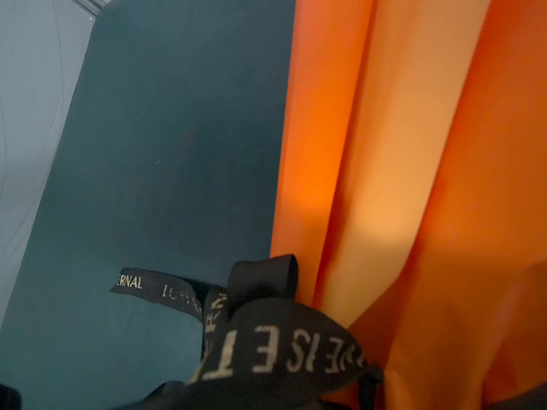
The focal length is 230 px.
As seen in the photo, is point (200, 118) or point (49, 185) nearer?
point (200, 118)

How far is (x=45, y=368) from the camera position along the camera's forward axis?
0.999ft

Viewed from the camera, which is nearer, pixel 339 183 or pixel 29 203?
pixel 339 183

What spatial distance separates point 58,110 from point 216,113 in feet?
1.534

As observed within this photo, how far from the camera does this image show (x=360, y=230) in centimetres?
8.8

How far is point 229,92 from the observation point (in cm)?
22.3

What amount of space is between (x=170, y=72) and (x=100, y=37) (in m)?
0.326

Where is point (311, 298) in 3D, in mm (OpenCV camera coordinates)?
(15, 35, 93)

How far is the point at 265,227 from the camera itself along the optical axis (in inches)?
6.81

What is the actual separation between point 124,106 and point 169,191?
0.640 feet

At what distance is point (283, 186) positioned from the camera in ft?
0.350

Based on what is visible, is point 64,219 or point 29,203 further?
point 29,203

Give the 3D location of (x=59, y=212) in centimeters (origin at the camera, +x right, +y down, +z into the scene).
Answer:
(-36.6, 1.2, 38.7)

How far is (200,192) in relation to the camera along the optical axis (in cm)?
21.6

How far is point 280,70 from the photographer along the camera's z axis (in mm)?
195

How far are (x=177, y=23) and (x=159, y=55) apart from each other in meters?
0.047

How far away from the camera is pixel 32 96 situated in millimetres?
434
